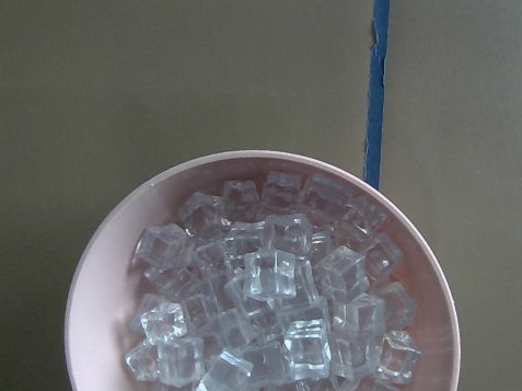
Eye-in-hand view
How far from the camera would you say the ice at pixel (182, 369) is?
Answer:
I'd say 30 cm.
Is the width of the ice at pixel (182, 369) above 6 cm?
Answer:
nope
